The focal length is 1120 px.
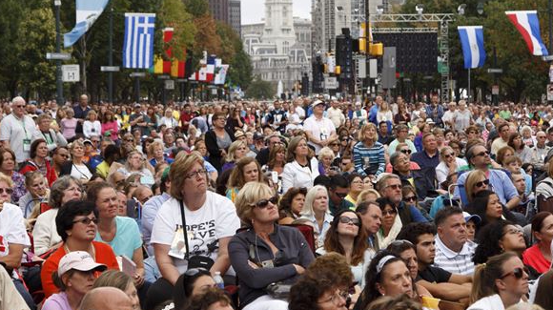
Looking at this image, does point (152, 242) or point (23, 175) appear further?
point (23, 175)

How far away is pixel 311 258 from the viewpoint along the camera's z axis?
811 cm

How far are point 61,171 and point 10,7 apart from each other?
59098 mm

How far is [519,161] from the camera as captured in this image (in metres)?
13.9

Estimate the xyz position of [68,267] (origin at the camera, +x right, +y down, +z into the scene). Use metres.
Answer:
(-1.26, 0.68, 6.84)

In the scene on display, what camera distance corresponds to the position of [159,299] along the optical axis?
8017mm

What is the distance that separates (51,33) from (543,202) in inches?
2228

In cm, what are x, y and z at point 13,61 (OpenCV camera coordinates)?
(-1678, -598, 7199)

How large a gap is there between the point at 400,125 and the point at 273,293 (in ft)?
37.4

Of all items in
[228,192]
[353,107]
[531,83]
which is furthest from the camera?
[531,83]

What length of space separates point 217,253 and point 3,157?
4733 millimetres

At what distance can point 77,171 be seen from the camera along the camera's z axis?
14.9 metres

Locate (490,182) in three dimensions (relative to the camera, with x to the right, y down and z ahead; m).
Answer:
(2.50, 0.32, 12.94)

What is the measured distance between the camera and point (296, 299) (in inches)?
246

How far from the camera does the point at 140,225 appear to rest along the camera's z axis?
37.6 ft

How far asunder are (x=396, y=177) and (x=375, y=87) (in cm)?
6856

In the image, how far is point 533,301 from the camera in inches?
247

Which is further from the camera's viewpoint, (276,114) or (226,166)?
(276,114)

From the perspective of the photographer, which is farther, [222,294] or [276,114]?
[276,114]

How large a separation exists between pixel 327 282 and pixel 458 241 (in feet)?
9.65

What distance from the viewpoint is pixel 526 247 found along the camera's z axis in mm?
10029

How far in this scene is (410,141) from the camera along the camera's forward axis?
19781 millimetres

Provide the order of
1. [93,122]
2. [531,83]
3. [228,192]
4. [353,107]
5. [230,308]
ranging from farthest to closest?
[531,83] → [353,107] → [93,122] → [228,192] → [230,308]
